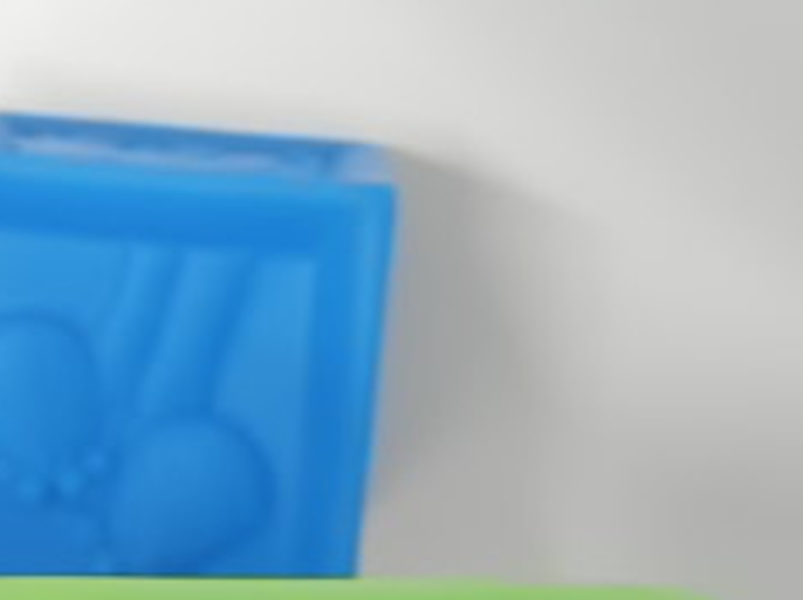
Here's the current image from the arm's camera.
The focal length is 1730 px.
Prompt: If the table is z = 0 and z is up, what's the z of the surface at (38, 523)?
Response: Relative to the table, the height of the surface at (38, 523) is 1.9 in.

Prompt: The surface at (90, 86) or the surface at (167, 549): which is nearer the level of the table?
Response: The one that's lower is the surface at (90, 86).

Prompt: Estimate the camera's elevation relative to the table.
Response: The camera is 9.1 in above the table.

